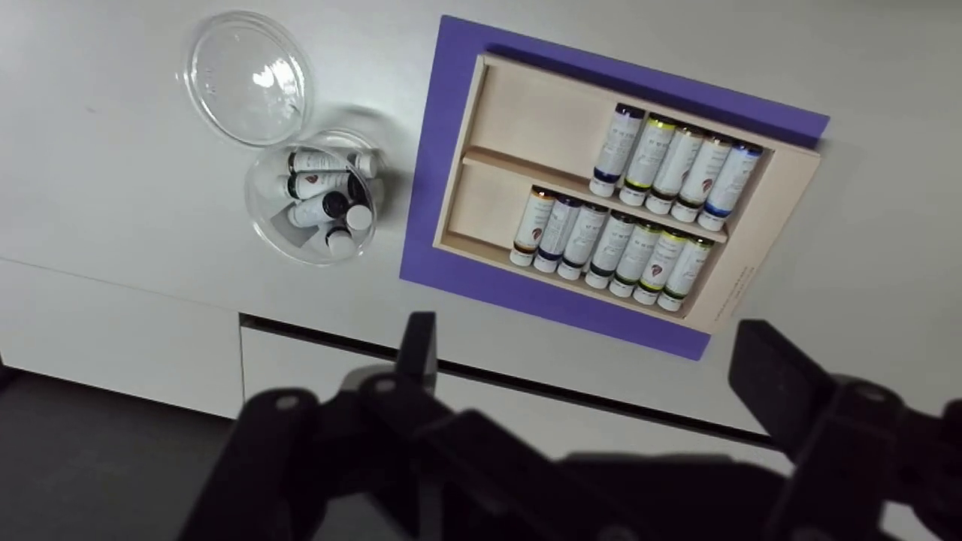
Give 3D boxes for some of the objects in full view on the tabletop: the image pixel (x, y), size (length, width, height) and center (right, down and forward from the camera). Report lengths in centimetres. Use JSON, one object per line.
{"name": "clear plastic container", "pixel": [267, 210], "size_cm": [13.6, 10.5, 6.0], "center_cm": [-15.8, -6.6, 52.0]}

